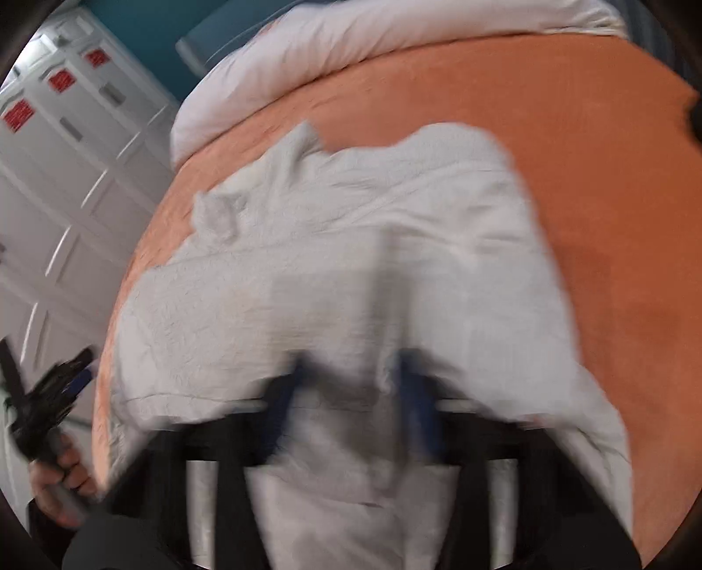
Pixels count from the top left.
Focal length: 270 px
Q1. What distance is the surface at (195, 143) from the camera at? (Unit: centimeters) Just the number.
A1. 74.9

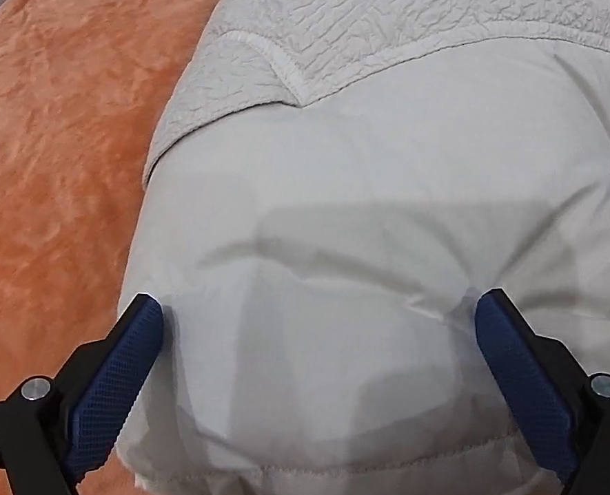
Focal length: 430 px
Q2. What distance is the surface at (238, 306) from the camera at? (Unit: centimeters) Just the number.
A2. 11.3

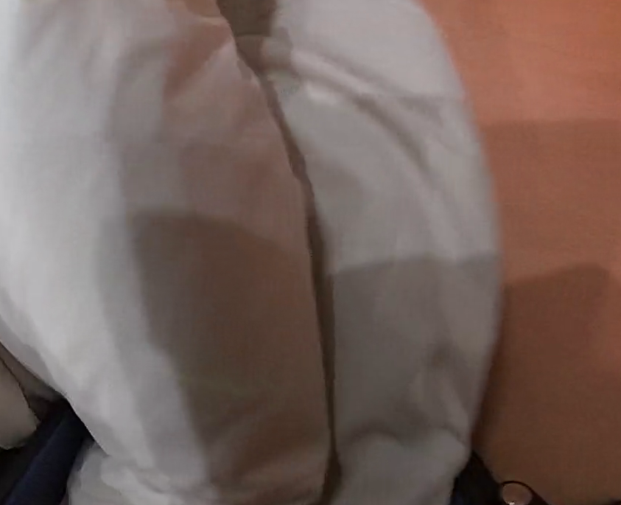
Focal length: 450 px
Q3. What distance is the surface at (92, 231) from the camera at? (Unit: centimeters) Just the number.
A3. 5.9

